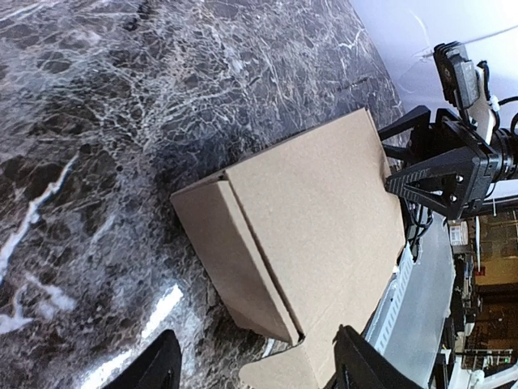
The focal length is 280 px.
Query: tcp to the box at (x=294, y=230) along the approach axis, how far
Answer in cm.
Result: Around 5.1 centimeters.
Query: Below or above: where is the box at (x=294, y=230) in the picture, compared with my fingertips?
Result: Above.
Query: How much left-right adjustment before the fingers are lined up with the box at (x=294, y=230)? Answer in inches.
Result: Right 0.7 inches.
